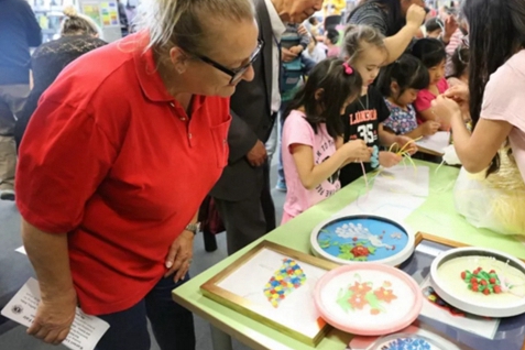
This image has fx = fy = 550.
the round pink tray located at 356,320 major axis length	0.28 meters.
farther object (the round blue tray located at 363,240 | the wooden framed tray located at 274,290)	The round blue tray.
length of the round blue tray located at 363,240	0.35 meters.
